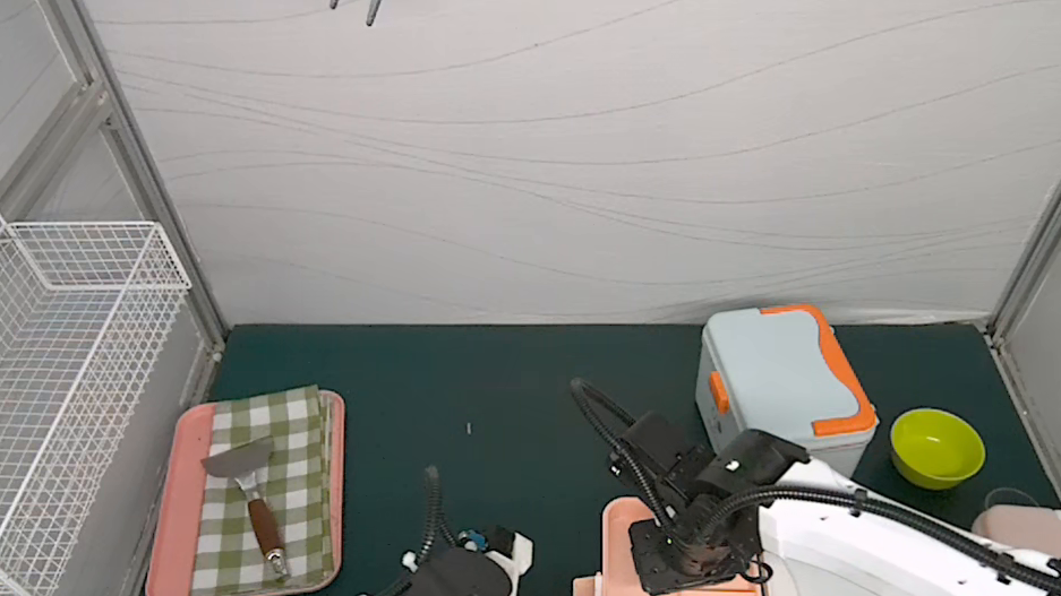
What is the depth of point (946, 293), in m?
1.230
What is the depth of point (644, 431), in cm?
68.0
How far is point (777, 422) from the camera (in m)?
0.931
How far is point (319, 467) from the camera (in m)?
1.065
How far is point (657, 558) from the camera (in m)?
0.755
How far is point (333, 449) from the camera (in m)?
1.093
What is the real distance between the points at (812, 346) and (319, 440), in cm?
64.6
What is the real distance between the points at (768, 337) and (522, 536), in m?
0.449
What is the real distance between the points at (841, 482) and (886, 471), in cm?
54.6
